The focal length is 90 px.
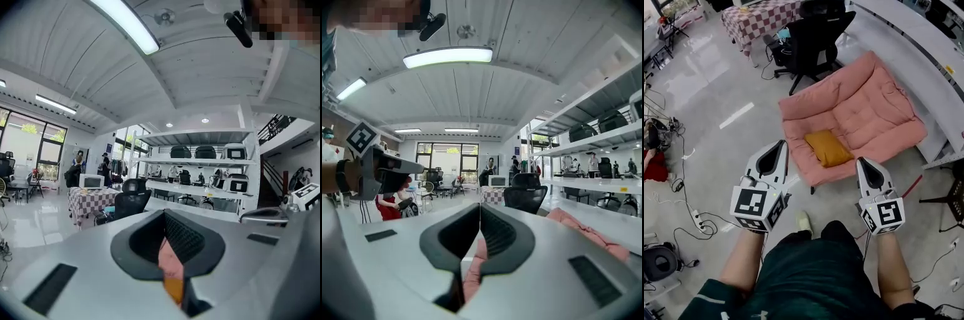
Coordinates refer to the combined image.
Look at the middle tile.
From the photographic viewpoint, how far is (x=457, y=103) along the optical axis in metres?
2.211

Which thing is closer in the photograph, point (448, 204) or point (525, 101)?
point (525, 101)

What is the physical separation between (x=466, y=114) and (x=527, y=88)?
74.05 inches

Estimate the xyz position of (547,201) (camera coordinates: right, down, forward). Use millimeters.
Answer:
(1073, 690, 1292)

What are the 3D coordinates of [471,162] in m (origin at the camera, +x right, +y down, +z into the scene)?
(-0.543, 0.115, 4.889)

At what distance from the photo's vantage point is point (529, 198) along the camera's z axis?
90.6 cm

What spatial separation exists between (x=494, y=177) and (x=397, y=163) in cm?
196.6

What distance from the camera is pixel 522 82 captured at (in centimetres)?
147.3

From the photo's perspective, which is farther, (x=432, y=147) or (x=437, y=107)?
(x=432, y=147)

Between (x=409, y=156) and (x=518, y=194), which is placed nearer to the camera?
(x=518, y=194)

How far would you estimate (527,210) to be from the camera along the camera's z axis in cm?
93.9

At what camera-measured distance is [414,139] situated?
14.330ft

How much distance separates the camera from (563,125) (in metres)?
1.149

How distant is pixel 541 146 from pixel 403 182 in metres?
6.516

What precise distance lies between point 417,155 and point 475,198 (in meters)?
3.792

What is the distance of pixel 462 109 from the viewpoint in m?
2.511

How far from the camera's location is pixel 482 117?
2949 millimetres
